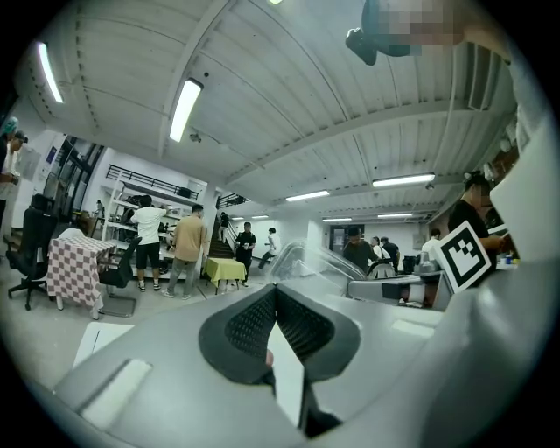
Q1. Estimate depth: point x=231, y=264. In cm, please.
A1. ~260.3 cm.

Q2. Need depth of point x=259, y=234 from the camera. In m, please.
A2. ~6.788 m.

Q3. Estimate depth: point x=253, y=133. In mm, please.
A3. ~2033 mm.

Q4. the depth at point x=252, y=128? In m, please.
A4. ~1.913 m.

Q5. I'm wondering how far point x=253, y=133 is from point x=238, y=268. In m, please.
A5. ~2.673 m.

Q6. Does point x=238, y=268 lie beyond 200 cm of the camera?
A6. Yes.

